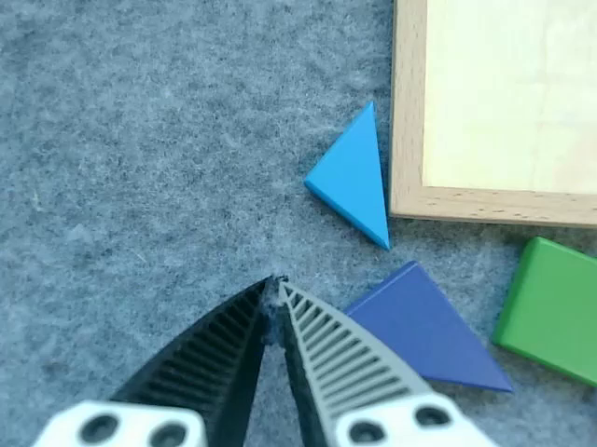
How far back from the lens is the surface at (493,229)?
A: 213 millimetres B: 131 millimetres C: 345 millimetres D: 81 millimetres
B

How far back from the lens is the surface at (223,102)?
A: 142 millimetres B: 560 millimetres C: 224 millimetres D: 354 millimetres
A

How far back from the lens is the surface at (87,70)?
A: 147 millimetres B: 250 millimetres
A

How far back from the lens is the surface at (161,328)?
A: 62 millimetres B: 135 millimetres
B

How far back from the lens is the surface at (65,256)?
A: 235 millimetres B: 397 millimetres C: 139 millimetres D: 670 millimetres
C

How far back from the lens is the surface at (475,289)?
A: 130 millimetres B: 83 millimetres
A

